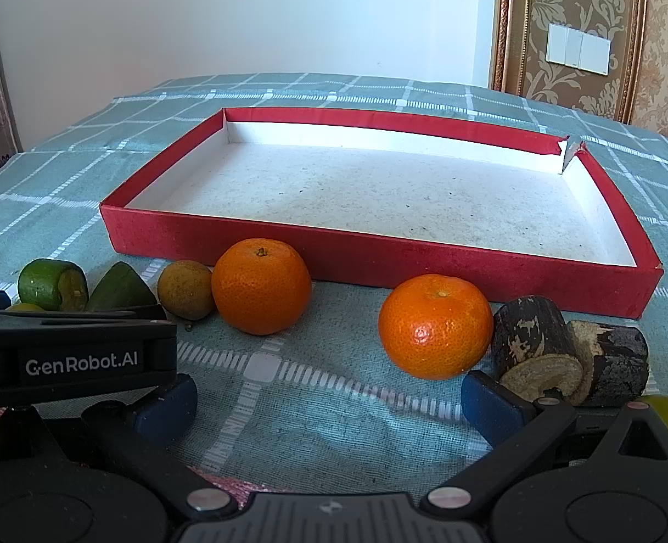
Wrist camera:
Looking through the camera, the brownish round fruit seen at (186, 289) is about 0.174 m away.
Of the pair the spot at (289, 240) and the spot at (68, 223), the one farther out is the spot at (68, 223).
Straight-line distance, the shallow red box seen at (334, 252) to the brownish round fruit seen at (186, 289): 0.069 m.
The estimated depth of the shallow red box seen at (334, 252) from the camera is 0.190 m.
